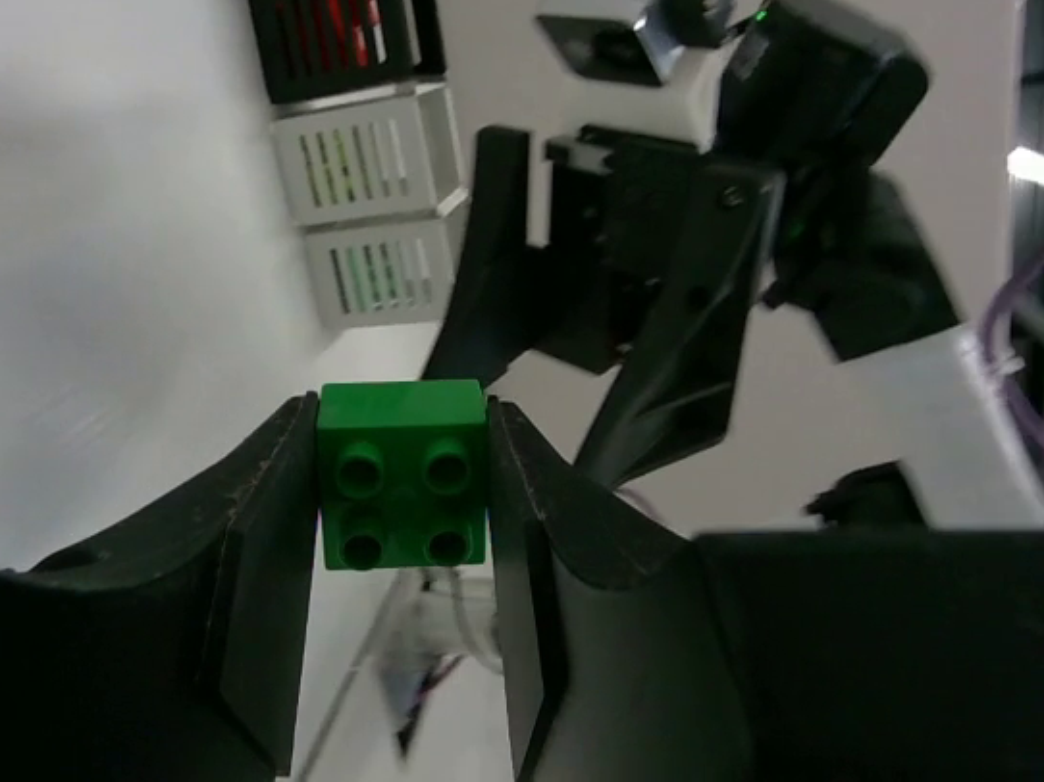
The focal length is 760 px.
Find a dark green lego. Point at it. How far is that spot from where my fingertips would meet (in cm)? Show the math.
Where the fingertips would meet: pixel (402, 414), depth ≈ 14.9 cm
Dark green lego: pixel (401, 445), depth ≈ 13.5 cm
Forward = object depth − fingertip depth = 13.5 − 14.9 = -1.4 cm
Right of the fingertips ≈ 0.0 cm
Down from the fingertips ≈ 0.4 cm
Distance = √(forward² + right² + down²) = √((-1.4)² + 0.0² + 0.4²) = 1.5 cm
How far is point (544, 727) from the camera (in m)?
0.076
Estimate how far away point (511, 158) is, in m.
0.291
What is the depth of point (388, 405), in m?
0.142
